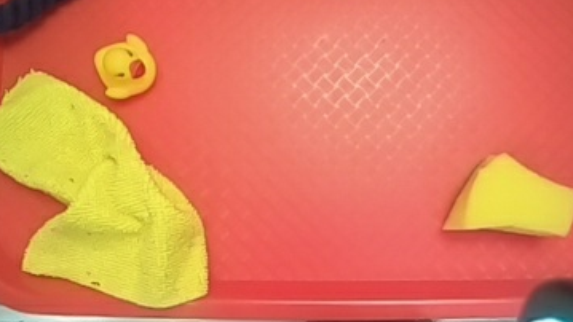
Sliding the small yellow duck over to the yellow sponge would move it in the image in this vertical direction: down.
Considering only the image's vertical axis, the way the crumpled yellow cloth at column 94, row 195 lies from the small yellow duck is down.
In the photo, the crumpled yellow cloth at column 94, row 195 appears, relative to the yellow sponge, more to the left.
